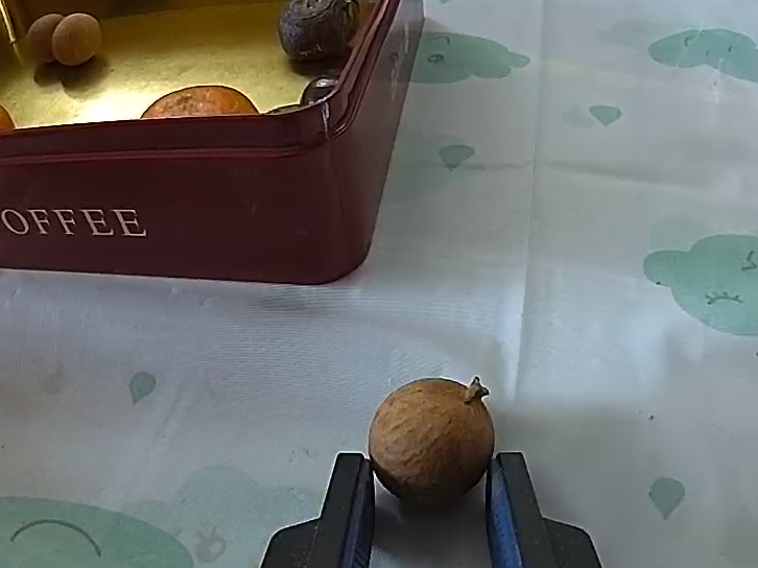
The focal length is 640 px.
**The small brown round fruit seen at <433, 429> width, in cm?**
2.4

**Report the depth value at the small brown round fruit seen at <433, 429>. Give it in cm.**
11.5

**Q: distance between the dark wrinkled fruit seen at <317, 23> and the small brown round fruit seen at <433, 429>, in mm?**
180

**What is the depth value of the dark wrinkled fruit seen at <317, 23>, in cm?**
22.9

